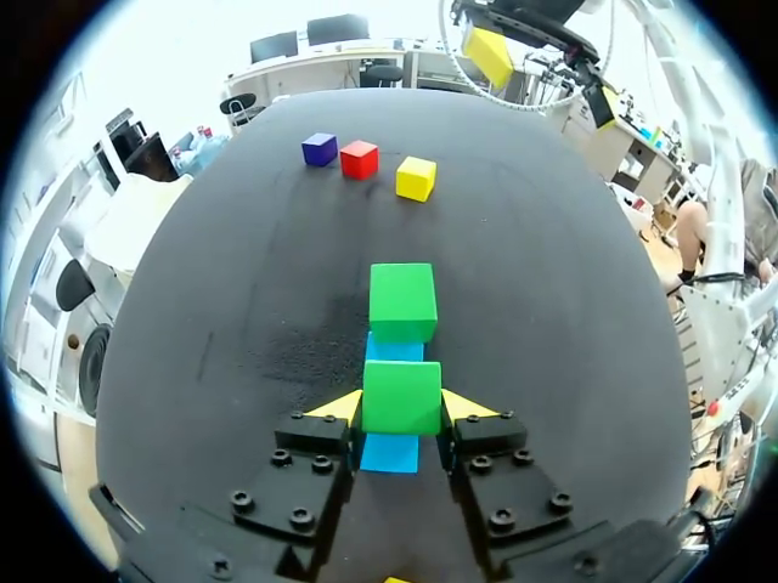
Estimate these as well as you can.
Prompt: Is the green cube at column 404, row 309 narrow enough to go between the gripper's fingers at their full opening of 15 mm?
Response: No.

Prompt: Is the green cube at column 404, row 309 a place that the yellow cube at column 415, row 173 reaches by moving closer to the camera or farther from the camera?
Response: Closer.

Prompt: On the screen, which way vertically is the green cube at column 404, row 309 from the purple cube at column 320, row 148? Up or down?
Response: Down.

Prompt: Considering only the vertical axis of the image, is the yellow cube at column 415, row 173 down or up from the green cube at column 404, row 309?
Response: Up.

